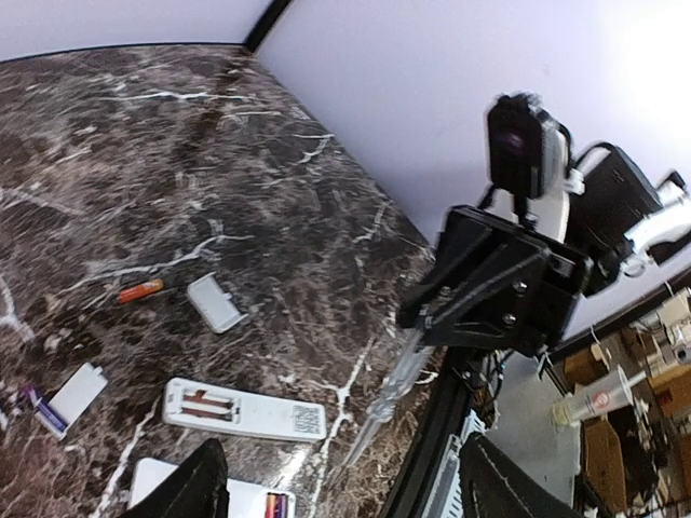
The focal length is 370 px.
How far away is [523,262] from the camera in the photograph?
0.179 metres

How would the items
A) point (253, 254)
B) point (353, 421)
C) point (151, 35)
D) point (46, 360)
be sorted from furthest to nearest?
1. point (151, 35)
2. point (253, 254)
3. point (353, 421)
4. point (46, 360)

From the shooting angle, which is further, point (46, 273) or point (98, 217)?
point (98, 217)

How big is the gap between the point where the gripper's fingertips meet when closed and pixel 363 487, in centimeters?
30.1

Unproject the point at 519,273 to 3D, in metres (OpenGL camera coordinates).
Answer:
(0.098, -0.007, -0.181)

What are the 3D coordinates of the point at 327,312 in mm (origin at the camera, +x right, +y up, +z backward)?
(-10, -62, -440)

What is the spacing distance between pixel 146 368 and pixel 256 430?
4.14 inches

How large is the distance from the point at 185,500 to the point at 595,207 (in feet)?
0.903

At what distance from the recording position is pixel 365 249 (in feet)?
1.838

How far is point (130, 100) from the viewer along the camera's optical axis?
1.344 ft

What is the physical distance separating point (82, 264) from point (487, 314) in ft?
1.053

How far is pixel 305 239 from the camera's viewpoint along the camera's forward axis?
487mm

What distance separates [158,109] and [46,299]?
309mm

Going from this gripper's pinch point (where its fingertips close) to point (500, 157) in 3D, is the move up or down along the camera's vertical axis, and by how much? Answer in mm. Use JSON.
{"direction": "up", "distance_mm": 111}

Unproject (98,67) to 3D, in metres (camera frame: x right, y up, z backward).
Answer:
(-0.336, 0.273, -0.400)

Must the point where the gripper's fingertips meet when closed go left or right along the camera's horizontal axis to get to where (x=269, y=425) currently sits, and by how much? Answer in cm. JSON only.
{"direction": "left", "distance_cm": 6.0}

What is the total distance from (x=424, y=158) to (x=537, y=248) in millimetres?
578

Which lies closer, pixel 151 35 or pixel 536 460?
pixel 151 35

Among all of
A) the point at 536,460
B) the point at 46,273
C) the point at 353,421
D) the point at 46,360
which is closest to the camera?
the point at 46,360

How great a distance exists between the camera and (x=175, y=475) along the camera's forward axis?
6.9 centimetres

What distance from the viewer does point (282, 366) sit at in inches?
14.13

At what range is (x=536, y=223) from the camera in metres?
0.196

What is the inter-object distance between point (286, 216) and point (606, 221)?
378 mm

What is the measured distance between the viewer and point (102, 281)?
0.924ft

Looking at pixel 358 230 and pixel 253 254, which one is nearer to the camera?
pixel 253 254

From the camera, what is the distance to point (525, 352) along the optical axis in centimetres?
20.3

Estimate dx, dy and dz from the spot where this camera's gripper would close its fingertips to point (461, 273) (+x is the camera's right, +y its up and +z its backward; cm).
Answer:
(6.3, 4.7, -9.3)
